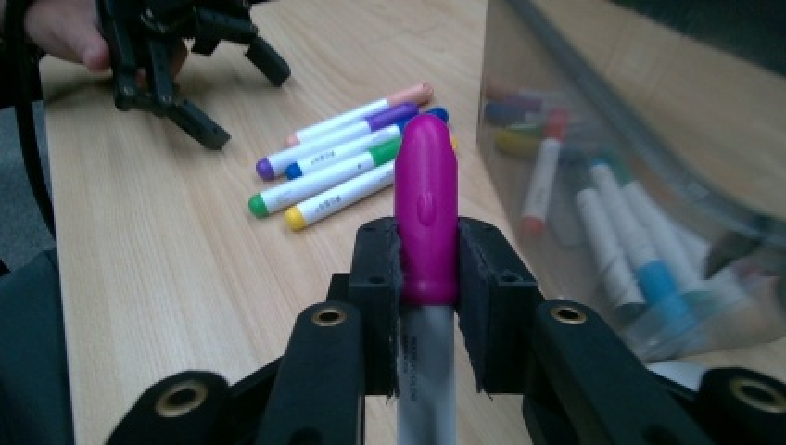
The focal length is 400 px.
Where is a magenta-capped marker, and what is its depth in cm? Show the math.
Position in the image: (427, 165)
Edge pixels: (395, 210), (456, 210)
Size in the image = 456 - 395 = 61 px
True size ≈ 1.7 cm
Depth = focal length * true size / size in the image = 400 * 1.7 / 61 = 11.1 cm
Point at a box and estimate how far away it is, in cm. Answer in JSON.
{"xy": [631, 125], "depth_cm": 12.3}
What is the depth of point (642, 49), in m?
0.287
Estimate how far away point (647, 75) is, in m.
0.294
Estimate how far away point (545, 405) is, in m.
0.071
